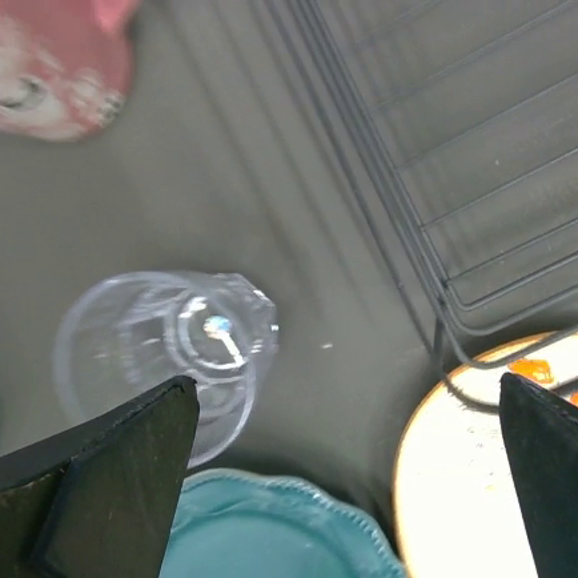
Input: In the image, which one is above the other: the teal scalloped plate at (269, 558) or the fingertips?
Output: the fingertips
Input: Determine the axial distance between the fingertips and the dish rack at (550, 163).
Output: 149 mm
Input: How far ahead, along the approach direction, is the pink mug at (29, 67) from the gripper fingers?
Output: 124 mm
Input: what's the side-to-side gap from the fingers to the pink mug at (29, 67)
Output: 125 mm left
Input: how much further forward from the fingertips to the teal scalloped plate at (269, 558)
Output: 10 mm
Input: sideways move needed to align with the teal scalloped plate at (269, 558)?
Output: 45 mm left
